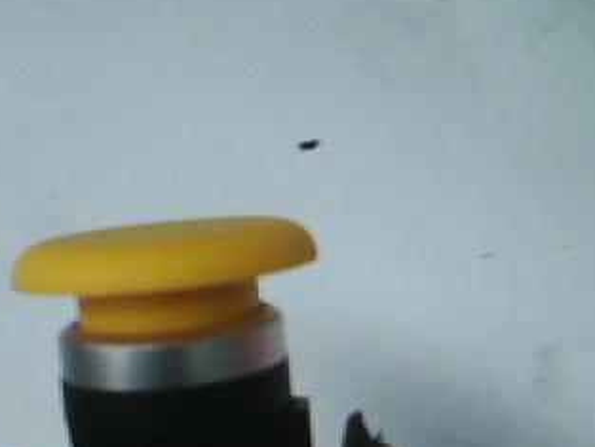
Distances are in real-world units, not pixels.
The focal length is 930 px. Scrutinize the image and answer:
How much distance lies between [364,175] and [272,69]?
0.045m

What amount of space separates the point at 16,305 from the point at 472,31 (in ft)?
0.529

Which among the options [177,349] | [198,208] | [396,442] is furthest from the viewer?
[198,208]

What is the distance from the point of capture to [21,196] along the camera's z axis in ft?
0.985

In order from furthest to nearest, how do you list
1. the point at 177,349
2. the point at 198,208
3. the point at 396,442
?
the point at 198,208, the point at 396,442, the point at 177,349

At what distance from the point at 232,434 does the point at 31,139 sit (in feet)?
0.710

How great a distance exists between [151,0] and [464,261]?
132mm

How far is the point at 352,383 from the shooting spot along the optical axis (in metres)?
0.264

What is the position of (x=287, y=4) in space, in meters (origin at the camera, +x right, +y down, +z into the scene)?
(-0.003, -0.068, 0.297)

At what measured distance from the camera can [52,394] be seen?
28.1 cm

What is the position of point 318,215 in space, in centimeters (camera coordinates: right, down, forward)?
(0.6, -0.2, 27.8)

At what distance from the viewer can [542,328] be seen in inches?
10.16

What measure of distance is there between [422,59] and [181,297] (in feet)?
0.614

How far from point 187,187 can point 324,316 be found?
5.9cm

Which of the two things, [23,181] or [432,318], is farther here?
[23,181]

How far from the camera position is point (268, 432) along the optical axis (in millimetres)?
115

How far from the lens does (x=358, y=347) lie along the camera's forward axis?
0.875ft

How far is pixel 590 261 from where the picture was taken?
0.260 m

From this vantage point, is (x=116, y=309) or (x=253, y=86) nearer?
(x=116, y=309)

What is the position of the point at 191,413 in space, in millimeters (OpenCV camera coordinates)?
(-12, 22, 109)

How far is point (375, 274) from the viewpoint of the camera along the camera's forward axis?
0.271 metres

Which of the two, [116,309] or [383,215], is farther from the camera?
[383,215]

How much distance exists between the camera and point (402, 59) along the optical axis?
28.4 centimetres
